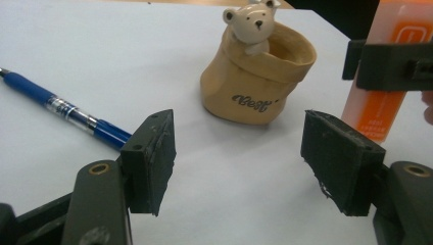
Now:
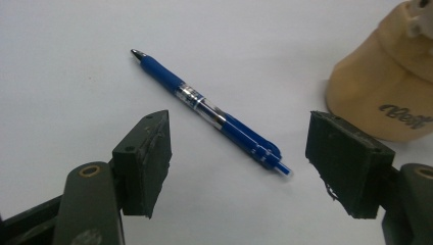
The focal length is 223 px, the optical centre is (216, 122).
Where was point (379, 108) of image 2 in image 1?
[232, 99]
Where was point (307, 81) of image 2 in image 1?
[188, 83]
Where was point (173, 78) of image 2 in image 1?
[42, 91]
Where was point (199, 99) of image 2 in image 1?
[70, 109]
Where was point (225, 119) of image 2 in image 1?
[95, 126]
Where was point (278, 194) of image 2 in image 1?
hidden
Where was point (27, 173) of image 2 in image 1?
out of view
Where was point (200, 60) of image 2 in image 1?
[79, 73]
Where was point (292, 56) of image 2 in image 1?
[175, 63]
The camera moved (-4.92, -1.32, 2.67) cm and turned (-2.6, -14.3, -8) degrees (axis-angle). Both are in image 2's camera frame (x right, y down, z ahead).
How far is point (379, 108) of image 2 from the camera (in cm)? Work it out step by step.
Same point in image 1: (232, 99)
Lens distortion: small
Without the rotation = (232, 99) rotated by (2.6, 14.3, 8) degrees = (294, 94)
Shift in x = 294 - 379 = -85 px
Pixels from centre = 294 - 216 = 78 px
Depth = (focal length · move right - pixels from centre · move ahead) / shift = (223 · (-4.92) - 78 · 2.67) / (-85) = (-1097.16 - 208.26) / (-85) = -1305.42 / (-85) = 15.4 cm
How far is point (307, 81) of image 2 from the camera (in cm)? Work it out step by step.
Same point in image 1: (188, 83)
Lens distortion: small
Without the rotation = (188, 83) rotated by (2.6, 14.3, 8) degrees = (250, 73)
Shift in x = 250 - 307 = -57 px
Pixels from centre = 250 - 216 = 34 px
Depth = (focal length · move right - pixels from centre · move ahead) / shift = (223 · (-4.92) - 34 · 2.67) / (-57) = (-1097.16 - 90.78) / (-57) = -1187.94 / (-57) = 20.8 cm
